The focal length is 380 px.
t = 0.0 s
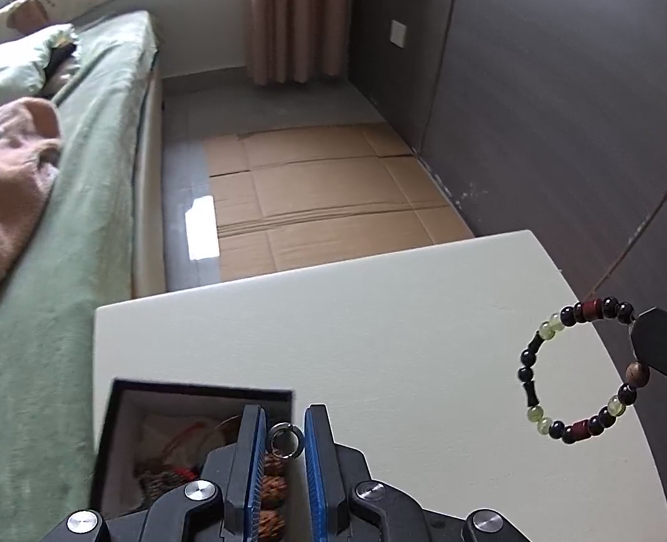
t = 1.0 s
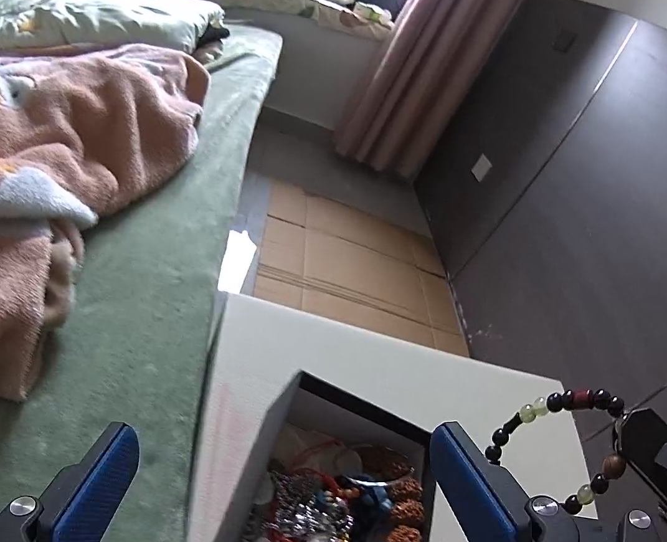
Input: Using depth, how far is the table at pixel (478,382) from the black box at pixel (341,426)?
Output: 0.205 m
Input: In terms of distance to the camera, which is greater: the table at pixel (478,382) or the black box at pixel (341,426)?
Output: The table
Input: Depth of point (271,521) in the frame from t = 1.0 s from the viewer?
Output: 0.172 m
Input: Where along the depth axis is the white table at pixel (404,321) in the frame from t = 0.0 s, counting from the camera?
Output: 0.298 m
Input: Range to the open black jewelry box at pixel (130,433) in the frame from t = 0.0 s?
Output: 0.188 m
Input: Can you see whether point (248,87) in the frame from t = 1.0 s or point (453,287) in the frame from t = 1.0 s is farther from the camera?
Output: Point (453,287) in the frame from t = 1.0 s
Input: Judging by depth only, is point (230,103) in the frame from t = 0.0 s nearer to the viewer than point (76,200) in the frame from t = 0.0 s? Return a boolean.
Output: False
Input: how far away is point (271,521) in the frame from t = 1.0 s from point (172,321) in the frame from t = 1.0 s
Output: 0.158 m
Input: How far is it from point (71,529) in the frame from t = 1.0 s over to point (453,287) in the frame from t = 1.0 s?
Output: 1.352 m
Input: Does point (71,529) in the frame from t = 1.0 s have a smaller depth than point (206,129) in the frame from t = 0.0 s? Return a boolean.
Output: True
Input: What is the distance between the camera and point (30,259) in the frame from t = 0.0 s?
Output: 0.298 m
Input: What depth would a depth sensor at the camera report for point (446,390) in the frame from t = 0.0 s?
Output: 0.264 m
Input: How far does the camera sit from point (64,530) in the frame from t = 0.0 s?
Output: 0.050 m
